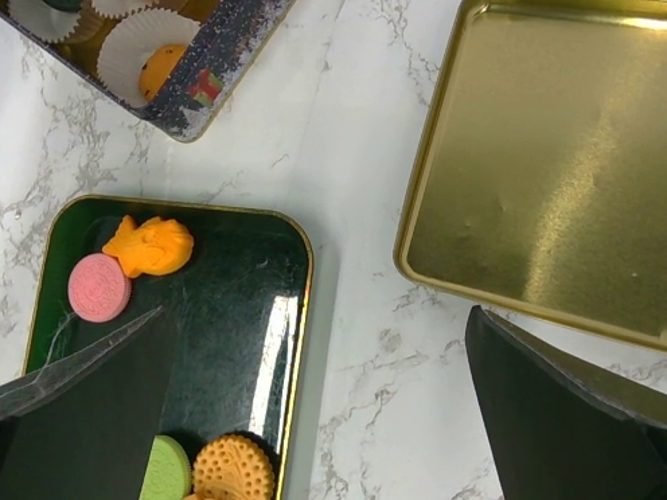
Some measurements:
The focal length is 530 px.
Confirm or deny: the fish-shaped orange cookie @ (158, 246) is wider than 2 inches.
No.

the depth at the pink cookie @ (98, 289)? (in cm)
Estimated at 33.8 centimeters.

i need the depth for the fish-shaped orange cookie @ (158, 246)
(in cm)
It's about 31.8 centimeters away.

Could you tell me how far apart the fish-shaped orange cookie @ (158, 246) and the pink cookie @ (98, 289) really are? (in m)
They're about 0.056 meters apart.

